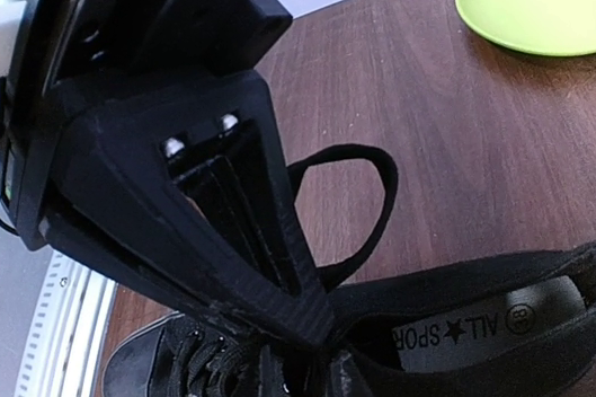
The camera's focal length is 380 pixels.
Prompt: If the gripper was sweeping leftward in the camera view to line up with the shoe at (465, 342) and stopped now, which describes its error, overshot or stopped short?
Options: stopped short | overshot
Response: overshot

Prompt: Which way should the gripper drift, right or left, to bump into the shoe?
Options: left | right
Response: right

